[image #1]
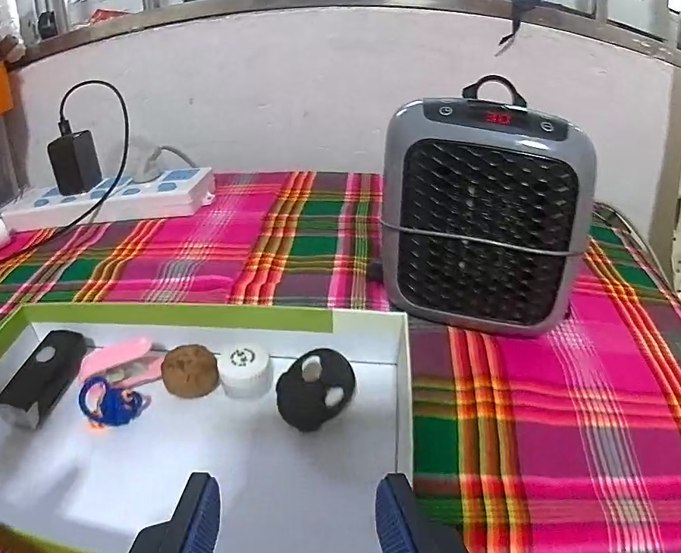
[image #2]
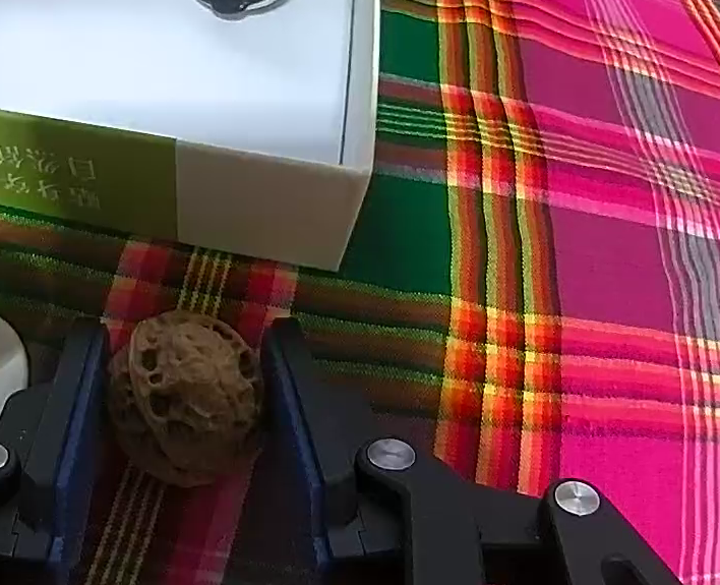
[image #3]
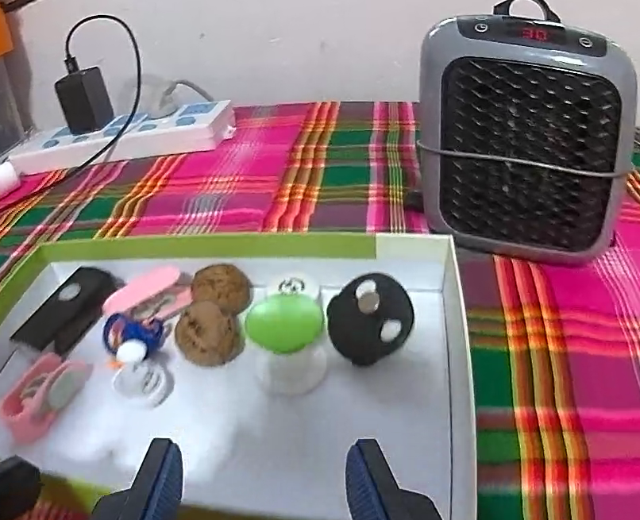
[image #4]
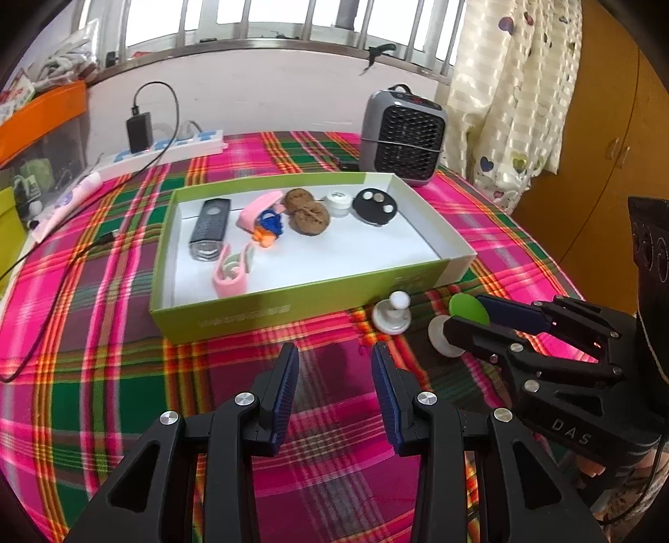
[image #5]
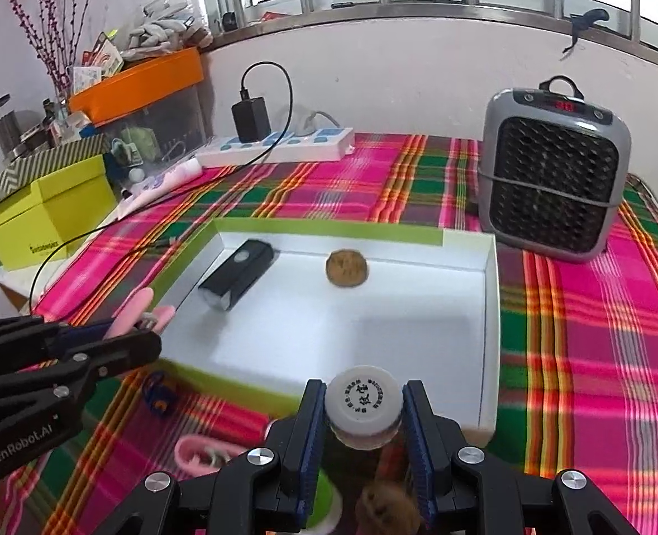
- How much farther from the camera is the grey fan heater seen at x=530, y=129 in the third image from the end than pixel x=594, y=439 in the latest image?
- 9.2 cm
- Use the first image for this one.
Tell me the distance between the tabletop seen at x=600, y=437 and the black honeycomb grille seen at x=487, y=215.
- 12.8 cm
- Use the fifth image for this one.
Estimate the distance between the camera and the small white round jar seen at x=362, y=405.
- 10.4 cm
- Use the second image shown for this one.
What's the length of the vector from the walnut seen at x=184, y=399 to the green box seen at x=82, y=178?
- 5.3 cm
